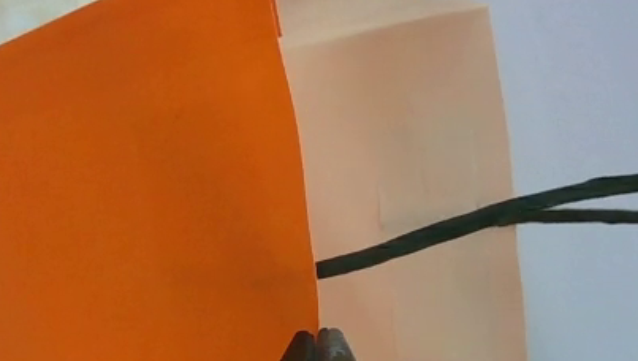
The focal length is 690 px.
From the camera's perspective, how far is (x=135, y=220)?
16.5 centimetres

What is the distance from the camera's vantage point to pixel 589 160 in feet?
1.982

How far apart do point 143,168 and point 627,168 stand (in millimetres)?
526

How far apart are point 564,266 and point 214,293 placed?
0.556 metres

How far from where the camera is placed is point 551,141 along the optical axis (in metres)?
0.619

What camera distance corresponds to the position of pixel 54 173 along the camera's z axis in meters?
0.179

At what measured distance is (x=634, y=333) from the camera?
24.61 inches

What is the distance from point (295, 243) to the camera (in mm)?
144

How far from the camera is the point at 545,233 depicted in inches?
25.45

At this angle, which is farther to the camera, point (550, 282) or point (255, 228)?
point (550, 282)

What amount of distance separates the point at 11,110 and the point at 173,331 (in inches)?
3.06

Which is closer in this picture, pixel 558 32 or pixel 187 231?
pixel 187 231

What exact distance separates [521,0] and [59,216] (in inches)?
20.08

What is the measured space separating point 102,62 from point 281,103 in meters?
0.052

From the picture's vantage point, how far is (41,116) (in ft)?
0.592

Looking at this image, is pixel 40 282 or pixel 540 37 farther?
pixel 540 37

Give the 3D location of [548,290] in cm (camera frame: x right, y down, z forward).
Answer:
(22.4, 10.8, 65.9)

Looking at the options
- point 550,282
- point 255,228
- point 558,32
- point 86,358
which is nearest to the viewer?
point 255,228

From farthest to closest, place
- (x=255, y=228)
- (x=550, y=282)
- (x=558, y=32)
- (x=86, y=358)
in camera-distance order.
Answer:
1. (x=550, y=282)
2. (x=558, y=32)
3. (x=86, y=358)
4. (x=255, y=228)

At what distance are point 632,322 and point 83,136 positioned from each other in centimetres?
58.8

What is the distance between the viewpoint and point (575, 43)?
0.586m

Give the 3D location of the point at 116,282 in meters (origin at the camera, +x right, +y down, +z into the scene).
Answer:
(-0.051, 0.026, 0.170)

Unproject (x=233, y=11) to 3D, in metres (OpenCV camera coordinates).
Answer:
(-0.018, -0.034, 0.146)
